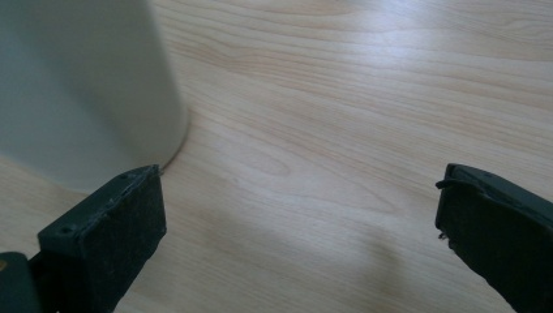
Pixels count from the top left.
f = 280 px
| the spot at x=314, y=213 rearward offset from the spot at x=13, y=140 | 1.4 inches. |
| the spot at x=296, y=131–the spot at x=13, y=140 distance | 4.2 inches. |
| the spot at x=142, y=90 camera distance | 4.0 inches. |
